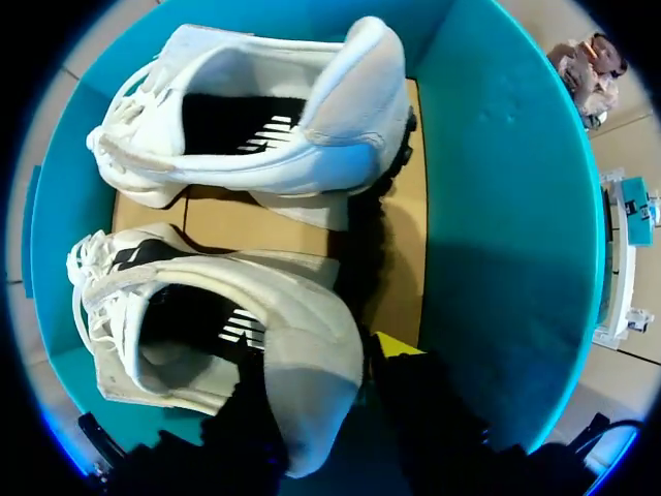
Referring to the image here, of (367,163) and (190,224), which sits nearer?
(367,163)

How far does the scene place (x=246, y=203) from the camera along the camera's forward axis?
15.7 cm

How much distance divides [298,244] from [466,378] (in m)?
0.14

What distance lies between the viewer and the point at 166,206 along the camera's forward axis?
5.98 inches

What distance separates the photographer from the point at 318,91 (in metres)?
0.05

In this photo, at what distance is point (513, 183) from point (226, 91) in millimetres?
183

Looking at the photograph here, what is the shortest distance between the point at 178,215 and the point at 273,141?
12.0 cm

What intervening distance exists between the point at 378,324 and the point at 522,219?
0.13 meters

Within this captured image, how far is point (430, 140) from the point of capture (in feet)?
0.49

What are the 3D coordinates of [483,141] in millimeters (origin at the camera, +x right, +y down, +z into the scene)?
(72, -59, 85)

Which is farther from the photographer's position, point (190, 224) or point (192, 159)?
point (190, 224)

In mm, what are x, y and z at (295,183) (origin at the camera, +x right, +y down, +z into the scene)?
(-19, -28, 82)

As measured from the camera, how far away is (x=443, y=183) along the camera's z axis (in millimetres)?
136

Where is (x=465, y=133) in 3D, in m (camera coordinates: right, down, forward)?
(0.071, -0.071, 0.100)

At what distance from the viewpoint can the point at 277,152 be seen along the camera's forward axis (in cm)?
6.7

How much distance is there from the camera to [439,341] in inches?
5.22

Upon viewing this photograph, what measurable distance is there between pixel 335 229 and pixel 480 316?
0.356ft

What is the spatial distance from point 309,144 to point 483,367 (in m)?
0.12

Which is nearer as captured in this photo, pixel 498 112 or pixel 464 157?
pixel 498 112

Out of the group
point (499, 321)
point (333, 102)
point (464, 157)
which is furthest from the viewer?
point (464, 157)

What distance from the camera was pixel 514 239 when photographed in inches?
2.78

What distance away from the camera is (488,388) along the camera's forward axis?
73mm

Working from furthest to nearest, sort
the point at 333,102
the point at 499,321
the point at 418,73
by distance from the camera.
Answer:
the point at 418,73, the point at 499,321, the point at 333,102
